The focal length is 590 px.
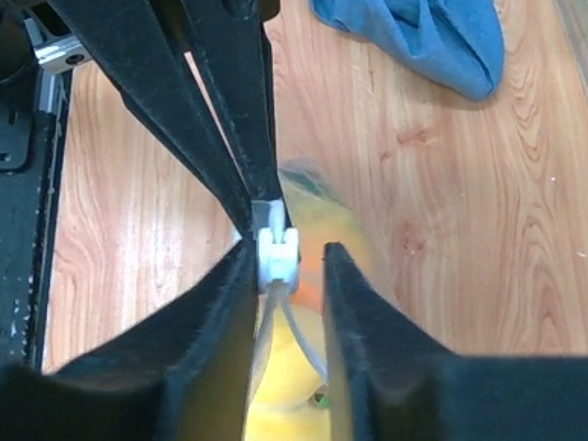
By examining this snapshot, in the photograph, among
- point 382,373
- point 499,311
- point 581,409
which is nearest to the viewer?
point 581,409

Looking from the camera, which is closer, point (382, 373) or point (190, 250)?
point (382, 373)

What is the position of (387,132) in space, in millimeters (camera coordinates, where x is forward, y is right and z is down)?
(480, 77, -72)

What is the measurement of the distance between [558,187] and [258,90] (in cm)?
39.4

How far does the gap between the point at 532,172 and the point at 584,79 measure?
0.10 meters

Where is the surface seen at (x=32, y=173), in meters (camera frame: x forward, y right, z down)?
(0.464, -0.203, -0.037)

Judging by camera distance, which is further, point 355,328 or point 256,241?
point 256,241

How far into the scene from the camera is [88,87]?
48.5 centimetres

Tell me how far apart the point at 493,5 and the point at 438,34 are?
86mm

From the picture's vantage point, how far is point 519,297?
0.45 metres

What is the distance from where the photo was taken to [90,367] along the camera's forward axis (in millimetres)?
74

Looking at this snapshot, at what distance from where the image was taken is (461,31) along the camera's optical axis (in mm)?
453

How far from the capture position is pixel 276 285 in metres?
0.15

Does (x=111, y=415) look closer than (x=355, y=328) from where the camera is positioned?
Yes

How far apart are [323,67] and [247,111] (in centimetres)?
36.2

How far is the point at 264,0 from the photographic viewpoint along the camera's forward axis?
179 mm

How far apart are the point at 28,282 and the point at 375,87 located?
0.31m

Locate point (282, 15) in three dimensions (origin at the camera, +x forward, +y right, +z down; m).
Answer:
(0.505, -0.010, -0.179)

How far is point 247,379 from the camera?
0.14 m

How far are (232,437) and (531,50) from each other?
47.9 cm

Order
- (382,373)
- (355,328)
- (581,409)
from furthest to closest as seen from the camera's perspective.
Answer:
(355,328) → (382,373) → (581,409)

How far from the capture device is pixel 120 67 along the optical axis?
5.23 inches

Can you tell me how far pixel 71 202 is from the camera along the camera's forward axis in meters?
0.46
